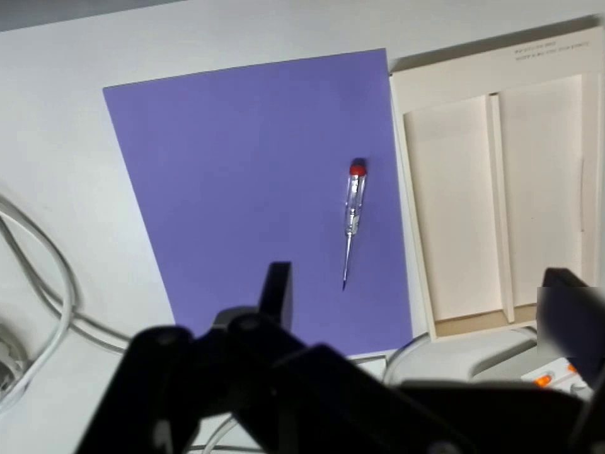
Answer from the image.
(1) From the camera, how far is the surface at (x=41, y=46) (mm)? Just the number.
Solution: 422
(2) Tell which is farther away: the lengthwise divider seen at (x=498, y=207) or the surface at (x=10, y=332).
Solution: surface at (x=10, y=332)
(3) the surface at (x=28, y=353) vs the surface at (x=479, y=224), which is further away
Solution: surface at (x=28, y=353)
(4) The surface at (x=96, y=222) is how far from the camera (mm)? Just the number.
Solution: 480
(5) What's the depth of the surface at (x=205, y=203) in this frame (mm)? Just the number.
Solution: 469
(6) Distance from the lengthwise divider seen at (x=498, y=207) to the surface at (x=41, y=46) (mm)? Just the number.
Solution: 445
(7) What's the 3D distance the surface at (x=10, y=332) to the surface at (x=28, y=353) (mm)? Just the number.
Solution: 30
